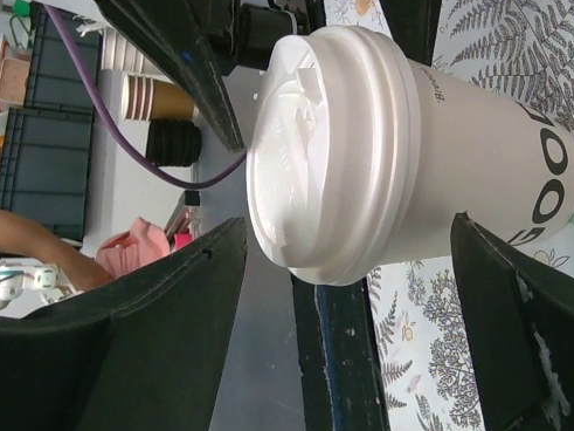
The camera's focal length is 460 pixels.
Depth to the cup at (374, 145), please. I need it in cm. That's 12.8 centimeters.
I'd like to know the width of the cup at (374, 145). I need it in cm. 7.9 centimeters or so.
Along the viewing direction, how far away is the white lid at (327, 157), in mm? Around 124 millimeters.
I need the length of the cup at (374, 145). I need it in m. 0.117 meters or so.
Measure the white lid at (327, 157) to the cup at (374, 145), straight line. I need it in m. Looks like 0.014 meters.
